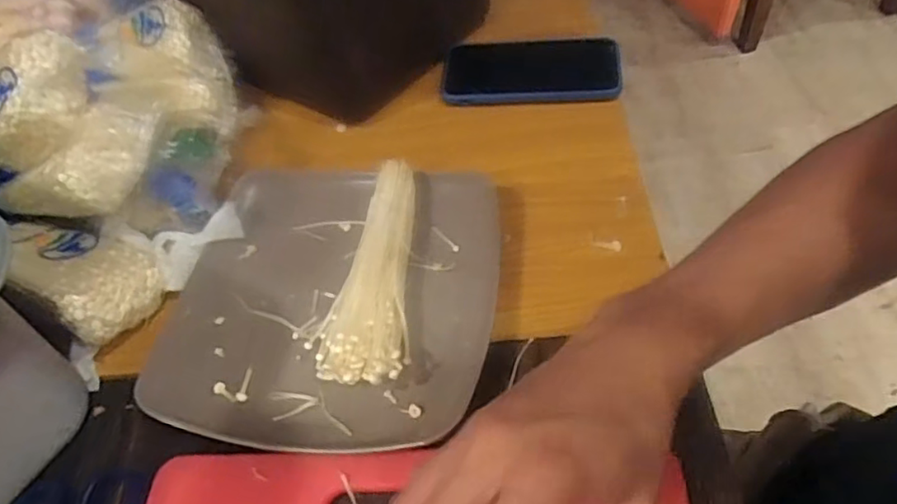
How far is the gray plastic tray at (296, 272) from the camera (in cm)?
37.8
